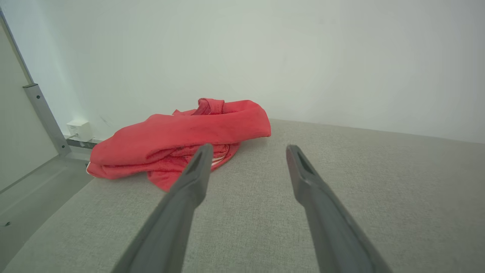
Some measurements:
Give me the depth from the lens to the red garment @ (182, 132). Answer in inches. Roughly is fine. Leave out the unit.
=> 10
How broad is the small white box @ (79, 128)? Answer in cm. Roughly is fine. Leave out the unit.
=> 10
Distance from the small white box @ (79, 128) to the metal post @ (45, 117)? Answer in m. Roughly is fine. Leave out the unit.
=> 0.13
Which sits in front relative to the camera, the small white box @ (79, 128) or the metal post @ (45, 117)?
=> metal post
